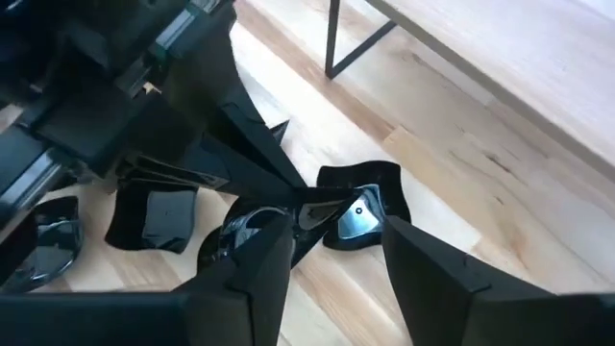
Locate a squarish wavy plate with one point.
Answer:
(360,207)

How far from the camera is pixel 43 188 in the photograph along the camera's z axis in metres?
0.093

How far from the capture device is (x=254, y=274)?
64 mm

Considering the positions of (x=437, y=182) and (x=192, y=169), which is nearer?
(x=192, y=169)

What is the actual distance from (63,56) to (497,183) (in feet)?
1.274

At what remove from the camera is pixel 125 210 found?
320 millimetres

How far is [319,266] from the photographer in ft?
1.071

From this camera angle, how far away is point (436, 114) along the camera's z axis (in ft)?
1.241

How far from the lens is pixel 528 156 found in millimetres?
357

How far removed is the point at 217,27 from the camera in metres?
0.108

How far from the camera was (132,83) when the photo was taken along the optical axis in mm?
107

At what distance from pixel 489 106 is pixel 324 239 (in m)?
0.266

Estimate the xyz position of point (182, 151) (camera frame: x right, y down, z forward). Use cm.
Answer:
(-4.3, -0.8, 10.7)

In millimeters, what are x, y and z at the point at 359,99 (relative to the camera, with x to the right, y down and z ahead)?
(66, -94, 388)

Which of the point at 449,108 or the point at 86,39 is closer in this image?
the point at 86,39

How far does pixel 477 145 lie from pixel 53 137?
0.389m

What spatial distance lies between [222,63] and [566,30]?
266 mm
